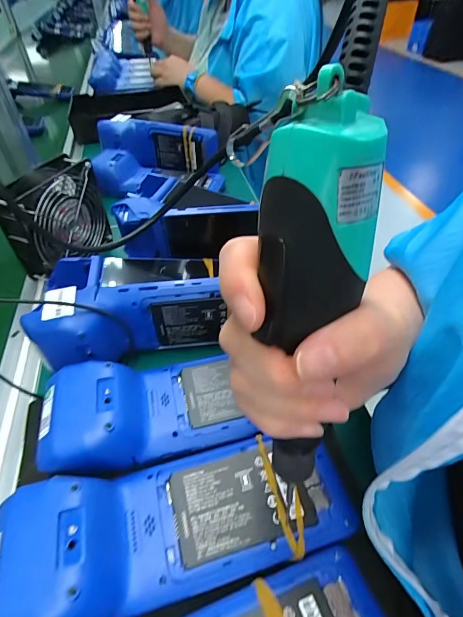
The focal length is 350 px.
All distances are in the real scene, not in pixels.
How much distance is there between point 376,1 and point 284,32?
30.63 inches

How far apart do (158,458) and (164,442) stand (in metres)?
0.012

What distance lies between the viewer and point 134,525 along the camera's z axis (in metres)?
0.231

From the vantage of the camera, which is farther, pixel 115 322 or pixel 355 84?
pixel 115 322

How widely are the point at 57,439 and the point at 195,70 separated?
3.083ft

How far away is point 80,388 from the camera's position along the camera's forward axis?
27.2 cm

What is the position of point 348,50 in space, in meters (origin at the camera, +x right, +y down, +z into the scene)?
(0.038, -0.083, 0.113)

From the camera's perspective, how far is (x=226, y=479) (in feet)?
0.826

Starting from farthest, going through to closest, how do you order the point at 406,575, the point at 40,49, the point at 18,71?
the point at 18,71
the point at 40,49
the point at 406,575

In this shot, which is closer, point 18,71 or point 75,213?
point 75,213

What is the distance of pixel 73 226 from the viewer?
0.429 meters

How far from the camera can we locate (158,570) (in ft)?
0.708

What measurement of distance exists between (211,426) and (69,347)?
14.0 centimetres

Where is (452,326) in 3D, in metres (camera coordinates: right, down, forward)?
(0.125, 0.010, 0.200)

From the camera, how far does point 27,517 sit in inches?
8.34

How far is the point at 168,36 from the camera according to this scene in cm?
92.7

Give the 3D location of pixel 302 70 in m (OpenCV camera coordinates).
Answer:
(0.169, -0.568, 0.842)

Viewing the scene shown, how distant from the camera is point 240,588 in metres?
0.216

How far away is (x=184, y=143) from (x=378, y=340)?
21.72 inches

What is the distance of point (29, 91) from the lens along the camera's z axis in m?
0.898

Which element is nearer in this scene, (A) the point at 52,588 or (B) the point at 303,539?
(A) the point at 52,588

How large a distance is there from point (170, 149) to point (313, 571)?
0.598 m

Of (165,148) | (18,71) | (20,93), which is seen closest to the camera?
(165,148)
